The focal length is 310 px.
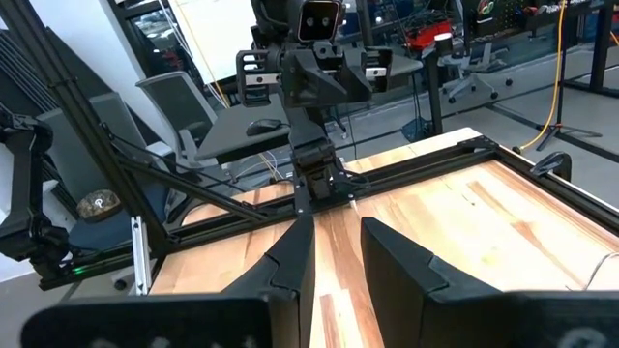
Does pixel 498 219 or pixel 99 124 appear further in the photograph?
pixel 99 124

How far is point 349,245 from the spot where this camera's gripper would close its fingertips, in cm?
44.7

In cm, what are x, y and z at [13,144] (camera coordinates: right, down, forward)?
(-63.3, -6.1, 64.8)

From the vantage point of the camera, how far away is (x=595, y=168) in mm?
1823

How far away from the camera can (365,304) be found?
42.7 cm

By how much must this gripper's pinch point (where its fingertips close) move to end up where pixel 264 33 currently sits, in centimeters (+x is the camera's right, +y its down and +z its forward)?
(-7.6, -19.9, 29.3)

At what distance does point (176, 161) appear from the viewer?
7.414ft

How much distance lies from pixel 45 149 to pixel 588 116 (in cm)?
316.8

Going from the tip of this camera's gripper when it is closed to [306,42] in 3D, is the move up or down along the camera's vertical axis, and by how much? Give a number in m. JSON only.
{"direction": "up", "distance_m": 0.167}

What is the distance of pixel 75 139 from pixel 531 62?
4266 mm

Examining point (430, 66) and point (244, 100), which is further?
point (430, 66)

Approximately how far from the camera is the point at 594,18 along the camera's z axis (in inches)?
129.93

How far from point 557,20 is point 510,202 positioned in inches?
86.56

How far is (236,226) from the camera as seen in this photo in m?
0.666

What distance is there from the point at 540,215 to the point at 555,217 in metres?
0.019

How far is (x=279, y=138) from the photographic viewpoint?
3.302 feet

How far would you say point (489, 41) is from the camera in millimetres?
2046

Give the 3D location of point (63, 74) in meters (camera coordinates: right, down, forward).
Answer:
(-0.412, -0.161, 0.505)

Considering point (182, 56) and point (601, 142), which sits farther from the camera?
point (182, 56)

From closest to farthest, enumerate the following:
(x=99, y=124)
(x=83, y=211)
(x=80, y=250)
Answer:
(x=99, y=124)
(x=80, y=250)
(x=83, y=211)

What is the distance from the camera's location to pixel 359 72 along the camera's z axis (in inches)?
12.71

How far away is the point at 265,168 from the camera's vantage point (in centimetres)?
293.8

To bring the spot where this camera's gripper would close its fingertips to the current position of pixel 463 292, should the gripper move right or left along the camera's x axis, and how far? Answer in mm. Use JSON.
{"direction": "right", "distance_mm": 17}

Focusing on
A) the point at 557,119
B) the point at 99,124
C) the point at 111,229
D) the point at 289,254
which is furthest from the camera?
the point at 557,119

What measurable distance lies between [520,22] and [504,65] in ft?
5.222

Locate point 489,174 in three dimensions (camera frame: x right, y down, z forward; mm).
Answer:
(340, 2, 607)

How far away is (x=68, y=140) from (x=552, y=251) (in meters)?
2.104
